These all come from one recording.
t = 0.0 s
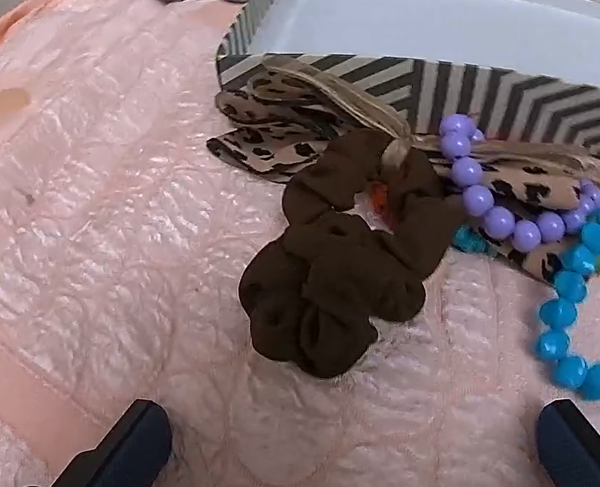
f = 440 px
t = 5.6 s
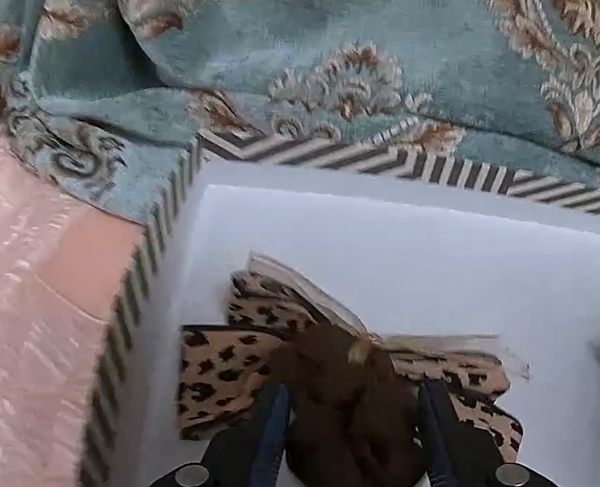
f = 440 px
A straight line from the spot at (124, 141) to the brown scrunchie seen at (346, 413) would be 0.231 m long.
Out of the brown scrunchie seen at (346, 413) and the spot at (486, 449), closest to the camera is the spot at (486, 449).
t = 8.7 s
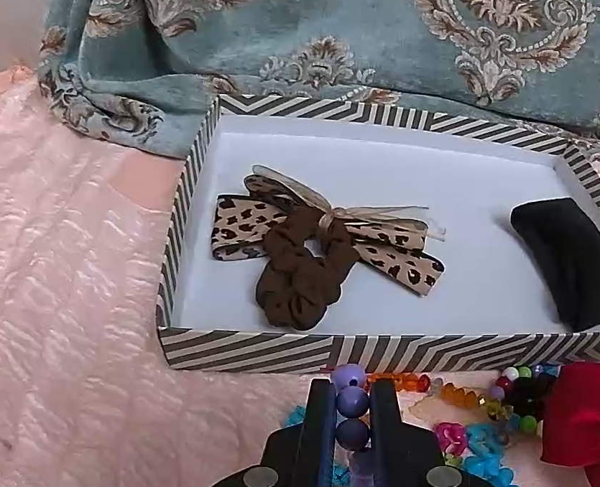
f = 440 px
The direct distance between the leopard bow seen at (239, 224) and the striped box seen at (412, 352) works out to 0.131 m.
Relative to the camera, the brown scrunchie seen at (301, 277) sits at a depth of 0.236 m.
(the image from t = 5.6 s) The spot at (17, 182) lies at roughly 0.260 m from the camera.
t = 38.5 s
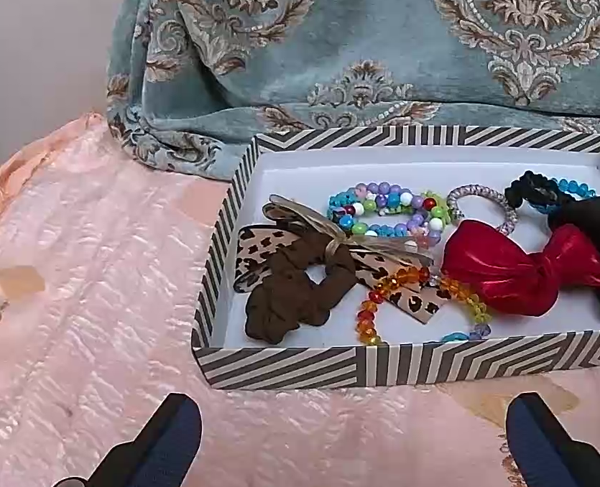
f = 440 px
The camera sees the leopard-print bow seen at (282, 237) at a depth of 0.296 m.
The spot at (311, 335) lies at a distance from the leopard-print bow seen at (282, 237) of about 0.080 m.
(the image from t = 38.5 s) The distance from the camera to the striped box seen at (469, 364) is 0.195 m.
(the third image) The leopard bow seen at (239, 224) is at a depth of 0.269 m.
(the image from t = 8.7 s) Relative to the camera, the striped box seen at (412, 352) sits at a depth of 0.195 m.
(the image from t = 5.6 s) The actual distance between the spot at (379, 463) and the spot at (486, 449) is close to 0.033 m.
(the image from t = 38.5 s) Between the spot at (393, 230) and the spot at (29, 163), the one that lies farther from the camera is the spot at (29, 163).
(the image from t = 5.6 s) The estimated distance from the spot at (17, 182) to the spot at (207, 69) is 0.154 m.
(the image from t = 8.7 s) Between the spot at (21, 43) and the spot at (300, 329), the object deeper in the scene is the spot at (21, 43).
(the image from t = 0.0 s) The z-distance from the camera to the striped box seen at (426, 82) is 0.157 m.
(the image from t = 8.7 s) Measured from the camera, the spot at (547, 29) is 0.376 m away.
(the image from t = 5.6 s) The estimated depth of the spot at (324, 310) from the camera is 0.187 m.
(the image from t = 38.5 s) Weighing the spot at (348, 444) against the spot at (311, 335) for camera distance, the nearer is the spot at (348, 444).
